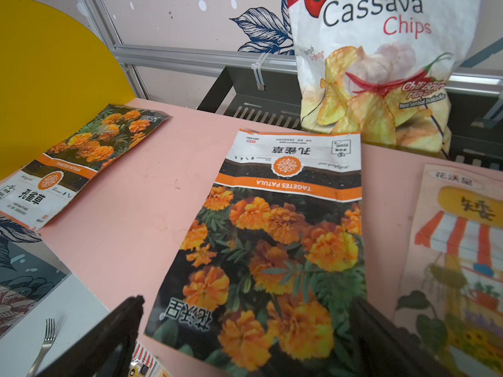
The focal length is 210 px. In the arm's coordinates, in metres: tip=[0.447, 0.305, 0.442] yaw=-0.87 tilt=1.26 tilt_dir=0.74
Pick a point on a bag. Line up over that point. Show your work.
Bag: pixel (265, 276)
Spot straight below the gripper: (247, 320)
Error right in the picture ≈ 0.010 m
Error up in the picture ≈ 0.020 m
Picture right, in the arm's axes = (cos(yaw), sin(yaw)) = (cos(-0.87), sin(-0.87)) = (0.645, -0.764)
Picture up, in the arm's axes = (-sin(yaw), cos(yaw)) = (0.764, 0.645)
Move = error right · picture right + error up · picture up = 0.010 · (0.645, -0.764) + 0.020 · (0.764, 0.645) = (0.022, 0.005) m
Goal = tip + move = (0.447, 0.305) + (0.022, 0.005) = (0.469, 0.310) m
Distance to move = √(0.022² + 0.005²) = 0.023 m
Lined up to begin with (within 0.02 m)? 0.023 ≥ 0.02, so no
